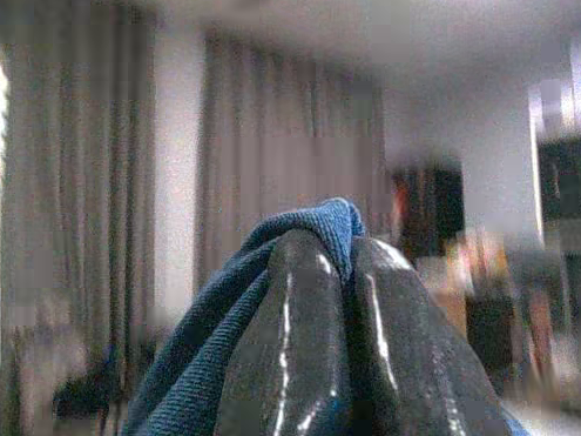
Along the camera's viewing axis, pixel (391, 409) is 57 millimetres out.
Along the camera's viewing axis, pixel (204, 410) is 78 millimetres out.
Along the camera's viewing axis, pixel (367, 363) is 66 millimetres out.
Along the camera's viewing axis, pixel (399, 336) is 64 millimetres out.
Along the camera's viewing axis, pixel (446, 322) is 68 millimetres out.
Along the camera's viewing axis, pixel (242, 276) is 96 millimetres out.
